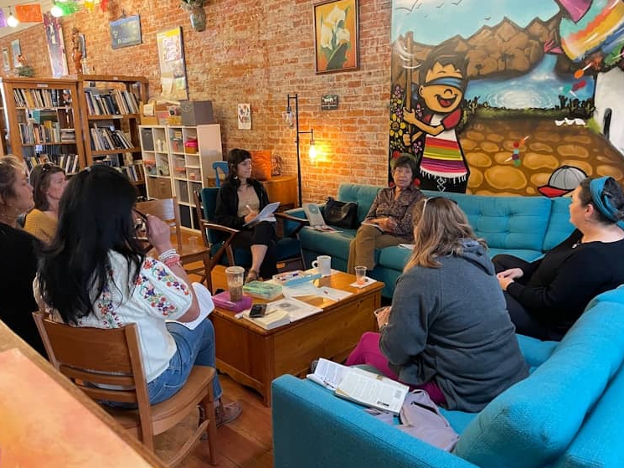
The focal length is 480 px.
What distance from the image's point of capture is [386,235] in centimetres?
389

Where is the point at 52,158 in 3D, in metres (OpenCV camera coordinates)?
(-3.52, -1.02, 6.44)

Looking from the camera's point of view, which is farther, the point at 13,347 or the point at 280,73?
the point at 280,73

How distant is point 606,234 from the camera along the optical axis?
84.4 inches

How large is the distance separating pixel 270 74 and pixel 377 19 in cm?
157

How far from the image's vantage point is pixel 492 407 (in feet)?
3.61

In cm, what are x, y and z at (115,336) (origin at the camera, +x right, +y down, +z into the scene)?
(-60, 31, 146)

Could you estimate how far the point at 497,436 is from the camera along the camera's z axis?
1.04 metres

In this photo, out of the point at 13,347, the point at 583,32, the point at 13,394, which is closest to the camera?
the point at 13,394

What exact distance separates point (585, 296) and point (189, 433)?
1861mm

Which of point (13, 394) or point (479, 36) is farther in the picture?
point (479, 36)

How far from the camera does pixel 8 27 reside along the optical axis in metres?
9.82

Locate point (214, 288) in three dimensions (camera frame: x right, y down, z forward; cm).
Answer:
(-85, 48, 415)

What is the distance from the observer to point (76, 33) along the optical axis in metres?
8.32

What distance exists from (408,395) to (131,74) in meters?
7.34

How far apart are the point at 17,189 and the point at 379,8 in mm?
3541

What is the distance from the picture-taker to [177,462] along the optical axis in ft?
6.12

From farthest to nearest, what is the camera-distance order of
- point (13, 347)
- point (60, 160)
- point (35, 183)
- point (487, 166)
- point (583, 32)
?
point (60, 160)
point (487, 166)
point (583, 32)
point (35, 183)
point (13, 347)

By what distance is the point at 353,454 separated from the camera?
4.10 feet

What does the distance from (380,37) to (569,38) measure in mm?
1638

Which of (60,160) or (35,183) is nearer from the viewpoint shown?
(35,183)

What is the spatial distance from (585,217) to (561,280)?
343mm

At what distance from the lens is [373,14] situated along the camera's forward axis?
14.6 feet
